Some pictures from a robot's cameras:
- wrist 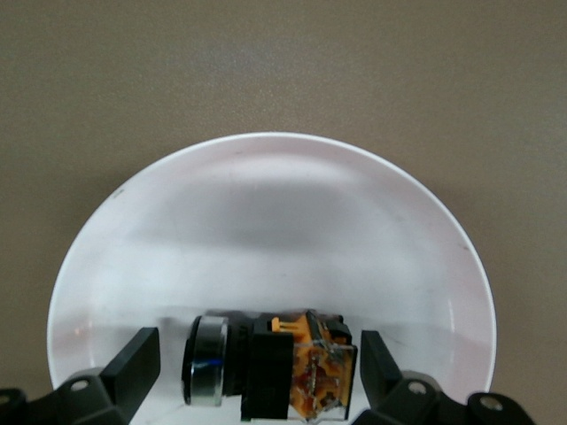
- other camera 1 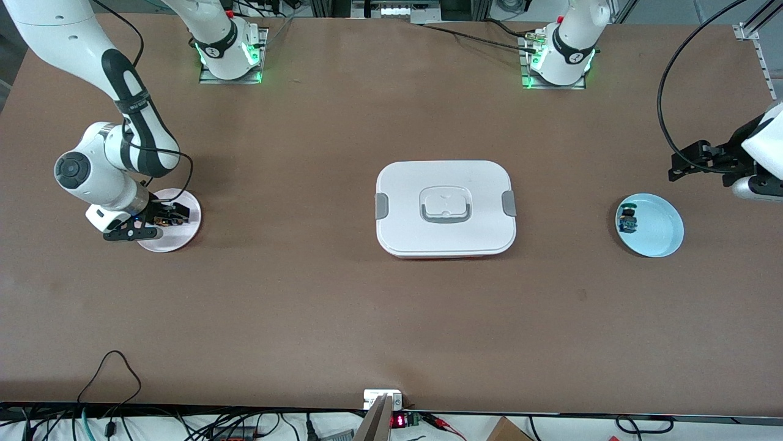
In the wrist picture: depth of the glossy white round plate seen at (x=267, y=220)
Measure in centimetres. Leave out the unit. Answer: 15.0
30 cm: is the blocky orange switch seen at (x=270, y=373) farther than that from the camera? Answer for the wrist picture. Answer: no
